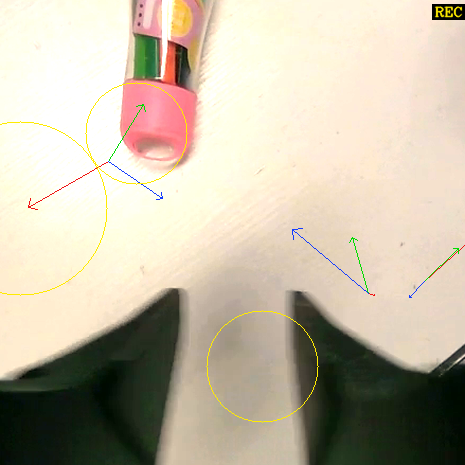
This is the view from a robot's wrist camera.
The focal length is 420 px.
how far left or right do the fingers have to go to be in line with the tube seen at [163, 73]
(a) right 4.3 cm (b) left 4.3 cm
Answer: b
